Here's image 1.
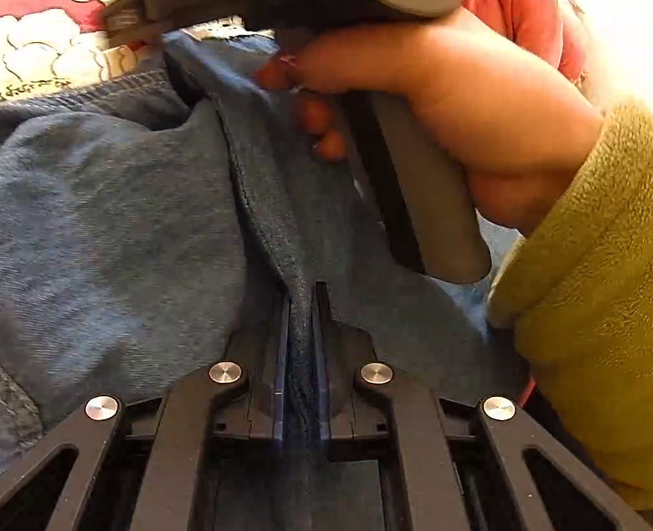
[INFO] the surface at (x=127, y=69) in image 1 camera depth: 16.8 centimeters.
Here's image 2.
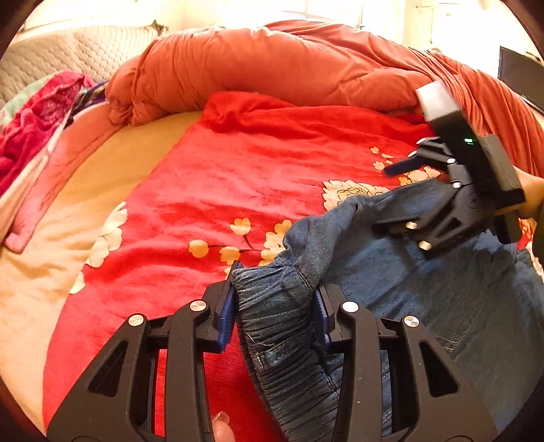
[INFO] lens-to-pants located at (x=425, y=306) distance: 11.7 centimeters.
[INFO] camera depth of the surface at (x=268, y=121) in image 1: 13.2 centimeters.
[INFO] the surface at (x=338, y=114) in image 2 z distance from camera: 37.9 centimeters.
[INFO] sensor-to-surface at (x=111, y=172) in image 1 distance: 10.6 centimeters.
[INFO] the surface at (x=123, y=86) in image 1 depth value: 13.0 centimeters.
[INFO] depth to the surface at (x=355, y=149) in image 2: 34.6 centimeters.
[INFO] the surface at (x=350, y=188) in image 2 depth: 25.4 centimeters.
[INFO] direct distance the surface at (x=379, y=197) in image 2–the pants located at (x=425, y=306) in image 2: 12.3 centimeters.
